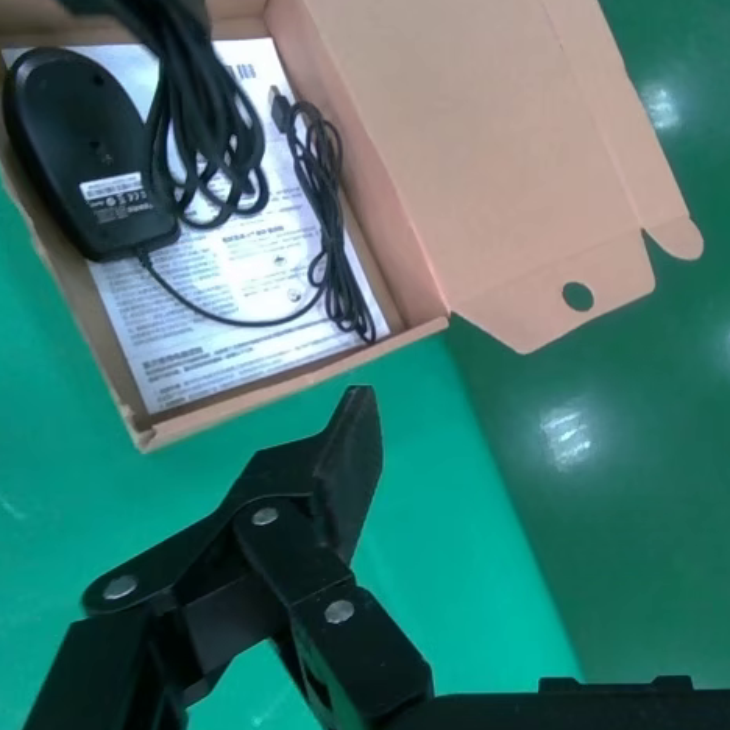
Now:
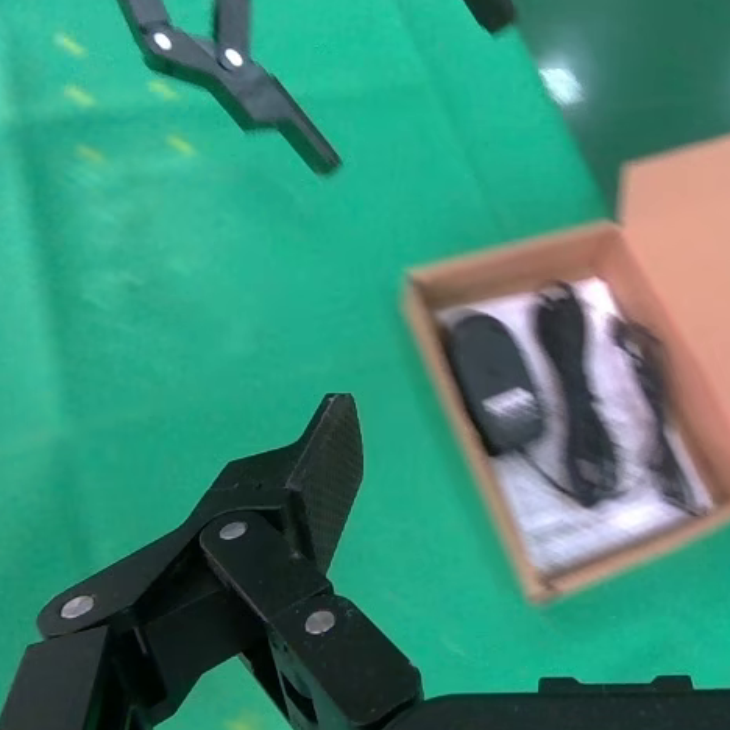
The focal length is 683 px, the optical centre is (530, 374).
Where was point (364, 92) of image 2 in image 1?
out of view
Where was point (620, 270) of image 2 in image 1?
[293, 30]
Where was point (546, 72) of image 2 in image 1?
out of view
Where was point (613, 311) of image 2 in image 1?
[282, 85]
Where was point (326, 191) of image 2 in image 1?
out of view
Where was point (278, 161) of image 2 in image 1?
out of view
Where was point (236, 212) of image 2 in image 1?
out of view
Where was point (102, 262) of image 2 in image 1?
out of view
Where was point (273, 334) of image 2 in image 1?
out of view
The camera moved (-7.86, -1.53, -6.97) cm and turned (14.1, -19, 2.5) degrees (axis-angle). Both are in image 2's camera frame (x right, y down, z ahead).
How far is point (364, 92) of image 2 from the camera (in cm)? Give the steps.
In image 1: out of view, so can't triangulate
Estimated depth ≈ 62.2 cm
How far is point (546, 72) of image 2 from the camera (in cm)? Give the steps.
In image 1: out of view, so can't triangulate
Estimated depth ≈ 70.0 cm
